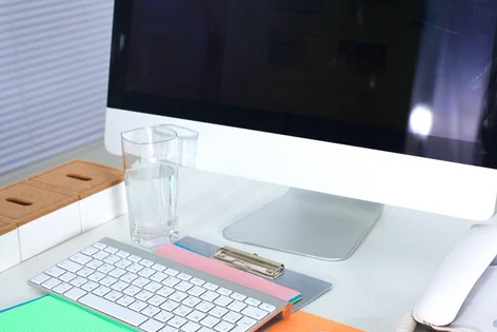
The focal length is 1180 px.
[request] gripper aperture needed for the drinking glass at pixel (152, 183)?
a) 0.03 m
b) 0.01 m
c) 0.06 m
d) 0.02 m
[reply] c) 0.06 m
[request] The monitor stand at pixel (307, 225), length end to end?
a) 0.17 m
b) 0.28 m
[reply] a) 0.17 m
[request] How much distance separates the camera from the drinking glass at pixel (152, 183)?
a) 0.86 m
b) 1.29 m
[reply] b) 1.29 m
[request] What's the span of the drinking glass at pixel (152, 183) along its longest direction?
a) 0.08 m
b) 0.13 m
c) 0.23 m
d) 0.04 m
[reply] b) 0.13 m
